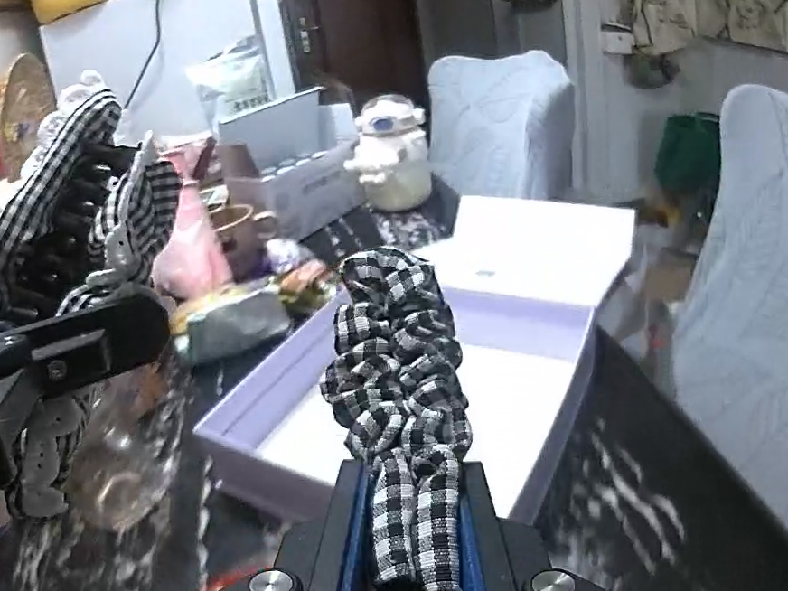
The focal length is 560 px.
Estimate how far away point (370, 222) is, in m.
0.775
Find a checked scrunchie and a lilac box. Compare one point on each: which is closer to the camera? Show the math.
Checked scrunchie: at (389, 388), depth: about 12.5 cm
Lilac box: at (275, 440), depth: about 41.6 cm
Comparison: 12.5 < 41.6
Closer to the camera: checked scrunchie
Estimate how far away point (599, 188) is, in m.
2.111
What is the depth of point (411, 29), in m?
3.567
